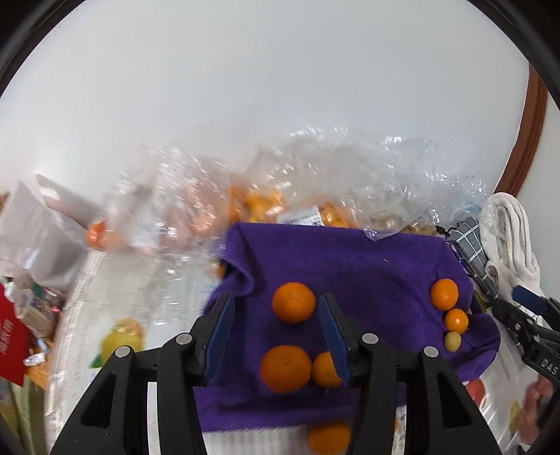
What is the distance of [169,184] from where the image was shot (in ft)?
0.731

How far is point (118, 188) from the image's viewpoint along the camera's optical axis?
0.689 ft

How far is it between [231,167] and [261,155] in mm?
50

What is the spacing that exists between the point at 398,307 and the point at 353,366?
193 millimetres

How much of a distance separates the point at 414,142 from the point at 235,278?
0.953 feet

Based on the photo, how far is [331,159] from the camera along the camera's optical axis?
0.910 feet

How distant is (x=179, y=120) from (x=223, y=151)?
0.277 feet

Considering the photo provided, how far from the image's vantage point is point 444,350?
17.3cm

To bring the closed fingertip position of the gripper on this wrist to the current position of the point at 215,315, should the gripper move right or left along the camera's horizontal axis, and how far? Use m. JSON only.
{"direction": "left", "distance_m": 0.028}

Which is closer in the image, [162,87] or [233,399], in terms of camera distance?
[233,399]

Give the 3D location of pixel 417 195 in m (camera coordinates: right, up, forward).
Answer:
(0.212, 0.072, 0.274)

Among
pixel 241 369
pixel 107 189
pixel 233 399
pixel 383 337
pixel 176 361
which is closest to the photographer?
pixel 176 361

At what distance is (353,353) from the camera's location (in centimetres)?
6.9

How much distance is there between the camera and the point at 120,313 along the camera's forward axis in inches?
7.11

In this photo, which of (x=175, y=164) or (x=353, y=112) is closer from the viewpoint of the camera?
(x=175, y=164)

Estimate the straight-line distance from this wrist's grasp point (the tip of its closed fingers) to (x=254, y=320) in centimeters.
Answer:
8.2

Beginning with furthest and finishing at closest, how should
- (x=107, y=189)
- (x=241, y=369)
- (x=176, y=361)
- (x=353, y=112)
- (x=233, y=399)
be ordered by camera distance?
1. (x=107, y=189)
2. (x=353, y=112)
3. (x=241, y=369)
4. (x=233, y=399)
5. (x=176, y=361)

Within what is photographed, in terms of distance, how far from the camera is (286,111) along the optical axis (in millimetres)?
261

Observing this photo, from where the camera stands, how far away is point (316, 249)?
26.2 cm

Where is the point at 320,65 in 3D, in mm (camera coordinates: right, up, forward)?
(58, 239, 215)

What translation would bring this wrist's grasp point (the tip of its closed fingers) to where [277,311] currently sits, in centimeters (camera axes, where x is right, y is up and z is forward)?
(0.0, -2.9, 6.2)

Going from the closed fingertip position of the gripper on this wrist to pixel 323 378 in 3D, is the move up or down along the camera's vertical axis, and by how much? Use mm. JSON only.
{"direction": "down", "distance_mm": 72}

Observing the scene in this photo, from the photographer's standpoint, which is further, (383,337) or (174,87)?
(174,87)

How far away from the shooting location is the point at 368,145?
10.18 inches

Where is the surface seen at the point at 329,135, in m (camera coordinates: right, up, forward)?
(0.071, 0.146, 0.265)

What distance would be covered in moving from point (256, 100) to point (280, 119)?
0.045 m

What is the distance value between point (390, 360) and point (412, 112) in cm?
37.1
